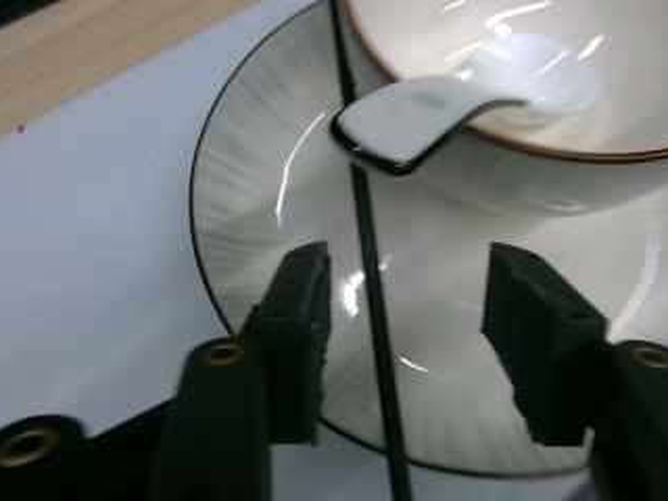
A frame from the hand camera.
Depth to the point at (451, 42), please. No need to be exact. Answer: The point at (451, 42) appears at a camera distance of 6 inches.
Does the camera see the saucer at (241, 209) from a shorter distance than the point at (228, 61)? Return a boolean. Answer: true
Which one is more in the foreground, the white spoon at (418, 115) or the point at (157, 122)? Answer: Between the white spoon at (418, 115) and the point at (157, 122), the one closer to the camera is the white spoon at (418, 115).
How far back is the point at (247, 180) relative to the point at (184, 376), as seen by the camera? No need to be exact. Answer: The point at (247, 180) is farther from the camera than the point at (184, 376) by 4 inches.
